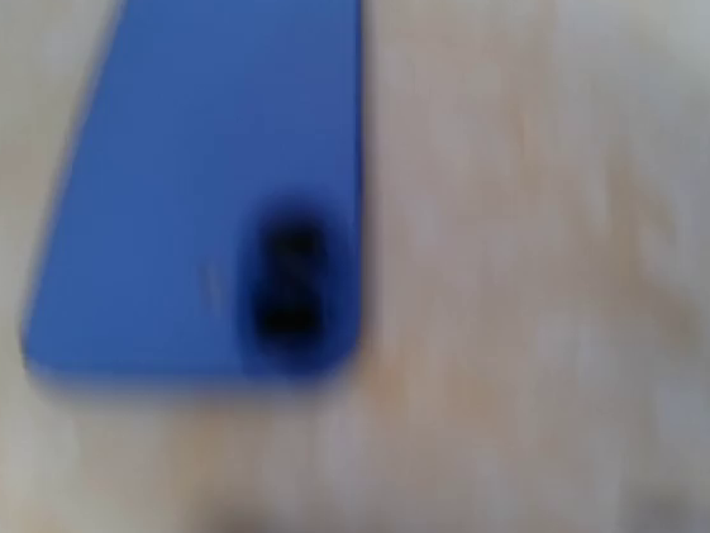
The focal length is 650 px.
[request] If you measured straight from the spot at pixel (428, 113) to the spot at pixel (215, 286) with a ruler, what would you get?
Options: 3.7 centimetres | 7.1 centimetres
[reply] 7.1 centimetres
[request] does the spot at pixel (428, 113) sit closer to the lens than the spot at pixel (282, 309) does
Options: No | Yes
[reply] No
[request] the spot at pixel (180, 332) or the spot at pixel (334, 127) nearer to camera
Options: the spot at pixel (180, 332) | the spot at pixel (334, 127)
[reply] the spot at pixel (180, 332)
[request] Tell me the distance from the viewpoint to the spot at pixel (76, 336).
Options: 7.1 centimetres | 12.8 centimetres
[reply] 12.8 centimetres
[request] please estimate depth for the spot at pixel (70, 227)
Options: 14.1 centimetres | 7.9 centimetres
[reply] 14.1 centimetres
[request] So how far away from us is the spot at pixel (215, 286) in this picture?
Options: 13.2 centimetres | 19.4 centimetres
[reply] 13.2 centimetres
